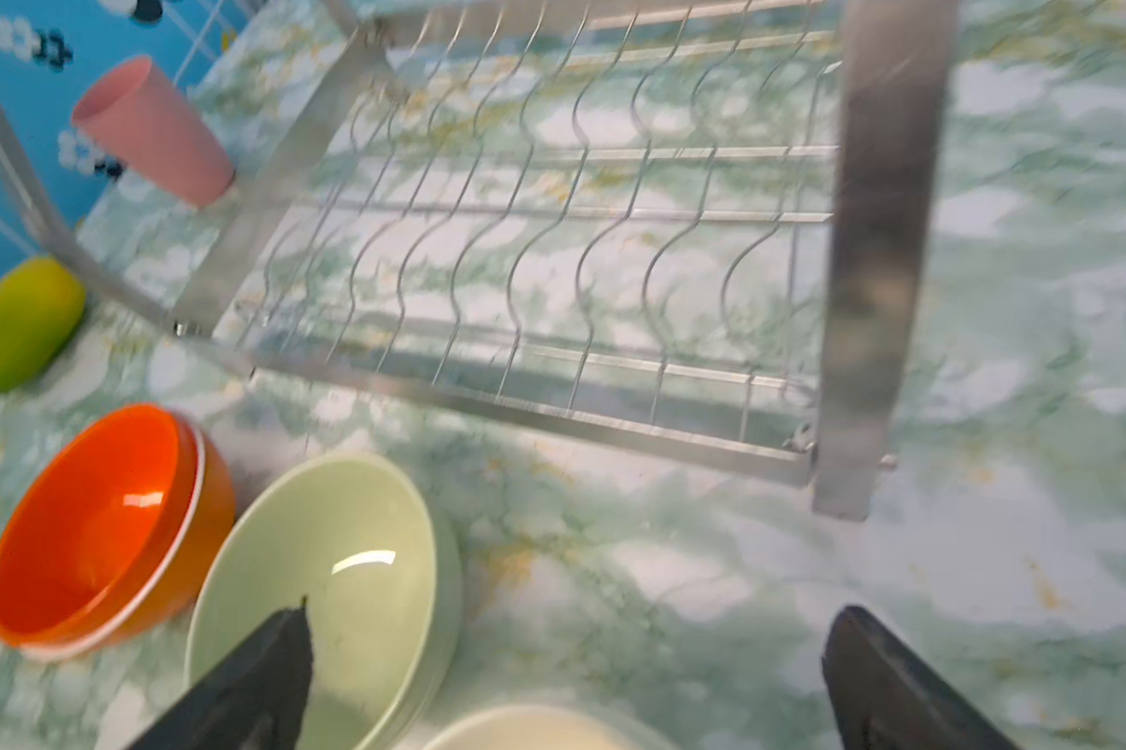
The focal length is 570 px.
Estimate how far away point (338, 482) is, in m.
0.27
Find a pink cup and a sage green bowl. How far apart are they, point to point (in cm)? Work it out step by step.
Pink cup: at (135, 114), depth ≈ 46.7 cm
Sage green bowl: at (340, 541), depth ≈ 28.2 cm
Gap across the image ≈ 35.0 cm
Depth gap = 46.7 - 28.2 = 18.5 cm
Total distance = √(gap across the image² + depth gap²) = √(35.0² + 18.5²) = 39.6 cm
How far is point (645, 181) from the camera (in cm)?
37.0
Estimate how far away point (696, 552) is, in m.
0.25
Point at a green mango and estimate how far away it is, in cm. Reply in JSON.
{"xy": [26, 316], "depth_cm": 47.3}
